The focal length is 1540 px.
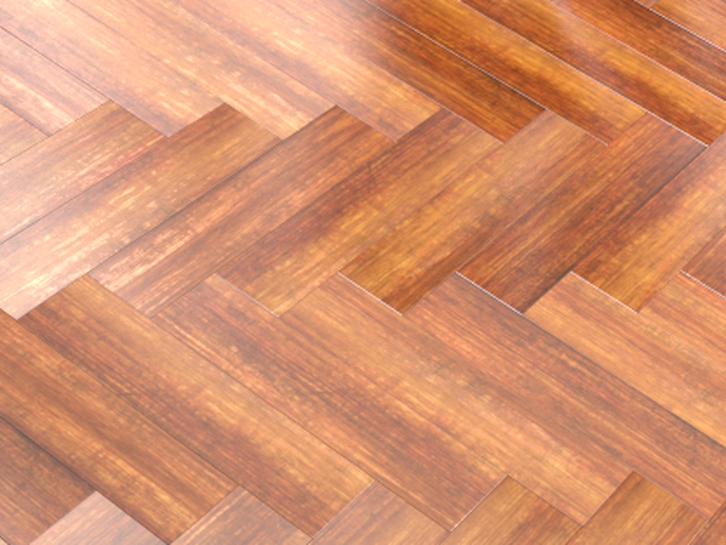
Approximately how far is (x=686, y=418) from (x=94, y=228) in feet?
3.18

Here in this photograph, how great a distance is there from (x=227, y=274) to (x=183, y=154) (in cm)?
28

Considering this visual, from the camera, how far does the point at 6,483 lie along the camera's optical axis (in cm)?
216

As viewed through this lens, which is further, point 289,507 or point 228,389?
point 228,389

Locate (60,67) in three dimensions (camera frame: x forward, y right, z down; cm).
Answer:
(277, -51, -35)

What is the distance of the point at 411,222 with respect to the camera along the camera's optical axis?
8.42 feet

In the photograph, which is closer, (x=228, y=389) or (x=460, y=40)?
(x=228, y=389)

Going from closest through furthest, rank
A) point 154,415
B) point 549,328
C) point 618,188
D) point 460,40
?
point 154,415
point 549,328
point 618,188
point 460,40

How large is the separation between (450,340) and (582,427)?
252mm

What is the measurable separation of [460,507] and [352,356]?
0.31 m

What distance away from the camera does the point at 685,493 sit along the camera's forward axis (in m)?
2.21

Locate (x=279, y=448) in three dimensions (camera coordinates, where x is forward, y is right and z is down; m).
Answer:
(2.23, -0.12, 0.25)

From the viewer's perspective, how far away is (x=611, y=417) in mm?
2305

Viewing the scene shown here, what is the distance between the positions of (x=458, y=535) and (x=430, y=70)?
102 centimetres

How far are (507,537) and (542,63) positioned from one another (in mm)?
1074

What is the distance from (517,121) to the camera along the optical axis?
9.08 ft

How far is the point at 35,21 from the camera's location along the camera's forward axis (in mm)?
2847

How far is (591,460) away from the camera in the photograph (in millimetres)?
2245

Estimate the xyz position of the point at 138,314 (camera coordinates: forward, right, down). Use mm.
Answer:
(2384, -333, 64)

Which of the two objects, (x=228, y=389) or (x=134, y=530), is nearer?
(x=134, y=530)

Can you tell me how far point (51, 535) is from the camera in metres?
2.10

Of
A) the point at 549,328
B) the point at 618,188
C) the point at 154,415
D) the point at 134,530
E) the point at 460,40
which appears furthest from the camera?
the point at 460,40

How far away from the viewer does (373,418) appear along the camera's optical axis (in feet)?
7.46
